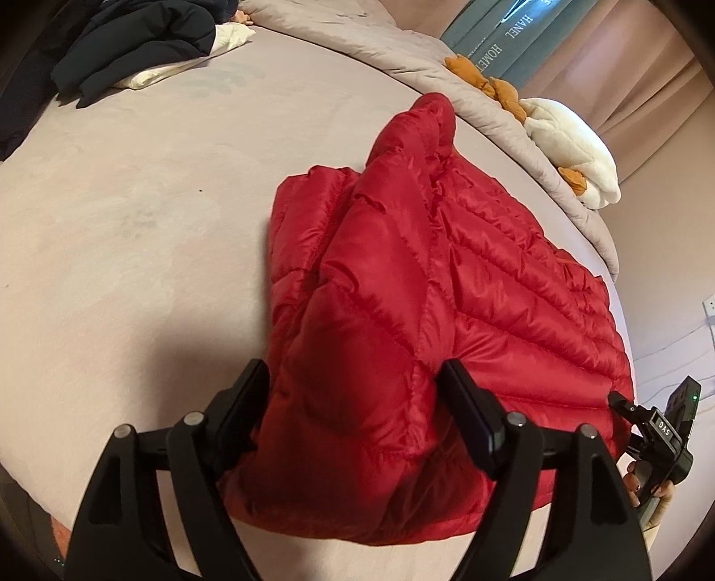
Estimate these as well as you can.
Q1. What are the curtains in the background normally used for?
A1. Covering a window

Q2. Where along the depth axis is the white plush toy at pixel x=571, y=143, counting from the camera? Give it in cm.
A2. About 56.0 cm.

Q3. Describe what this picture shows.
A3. A black two-jawed gripper is over a folded red quilted garment on a pale bed, with dark clothes, a white and orange plush toy and curtains behind, and a hand holding another black device at the right.

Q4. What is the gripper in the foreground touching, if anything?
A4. It seems to be touching the red padded garment

